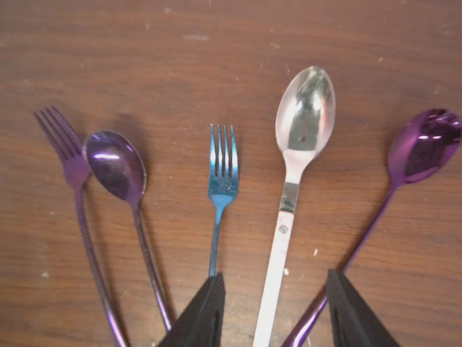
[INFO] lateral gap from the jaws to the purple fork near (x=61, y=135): 0.176 m left
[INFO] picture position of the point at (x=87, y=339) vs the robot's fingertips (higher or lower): Lower
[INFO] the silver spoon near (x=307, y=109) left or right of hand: Right
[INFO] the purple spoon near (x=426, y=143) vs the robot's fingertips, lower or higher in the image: Higher
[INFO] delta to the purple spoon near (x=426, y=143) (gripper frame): 0.110 m right; 0.034 m up; 0.075 m forward
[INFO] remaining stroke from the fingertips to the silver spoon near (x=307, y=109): 0.085 m
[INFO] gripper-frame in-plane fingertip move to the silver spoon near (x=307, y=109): 0.030 m right; 0.052 m up
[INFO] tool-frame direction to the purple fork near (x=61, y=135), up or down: Up
